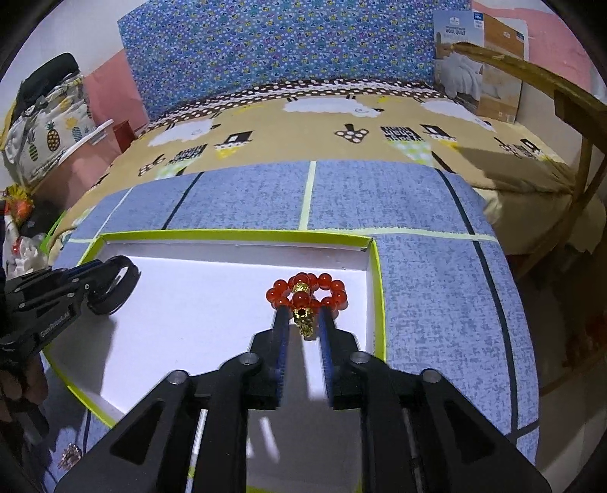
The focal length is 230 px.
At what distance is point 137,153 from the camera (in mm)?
662

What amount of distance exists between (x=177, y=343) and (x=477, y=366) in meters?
0.202

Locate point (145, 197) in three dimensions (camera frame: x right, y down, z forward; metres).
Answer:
(-0.232, -0.086, 0.283)

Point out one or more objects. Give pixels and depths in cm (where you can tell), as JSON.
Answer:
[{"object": "red bead bracelet", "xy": [307, 290]}, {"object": "bed", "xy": [304, 125], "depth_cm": 56.0}, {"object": "blue mat", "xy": [436, 296], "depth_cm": 14.1}]

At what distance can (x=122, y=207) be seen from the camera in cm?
28.0

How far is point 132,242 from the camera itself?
188 millimetres

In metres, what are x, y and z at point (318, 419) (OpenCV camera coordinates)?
(0.009, 0.089, 0.103)

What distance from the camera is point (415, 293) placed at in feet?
0.475

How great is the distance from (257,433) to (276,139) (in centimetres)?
55.4

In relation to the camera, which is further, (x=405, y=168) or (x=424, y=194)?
(x=405, y=168)

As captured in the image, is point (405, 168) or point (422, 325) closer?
point (422, 325)

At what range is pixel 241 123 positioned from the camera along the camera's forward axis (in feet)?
2.100

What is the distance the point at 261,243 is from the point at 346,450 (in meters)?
0.143

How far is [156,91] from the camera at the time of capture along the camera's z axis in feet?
2.982

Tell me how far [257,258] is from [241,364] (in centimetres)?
10.5

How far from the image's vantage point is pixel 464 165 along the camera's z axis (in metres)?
0.370

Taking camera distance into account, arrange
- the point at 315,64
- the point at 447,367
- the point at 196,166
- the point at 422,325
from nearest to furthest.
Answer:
1. the point at 447,367
2. the point at 422,325
3. the point at 196,166
4. the point at 315,64

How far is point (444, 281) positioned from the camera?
0.482ft
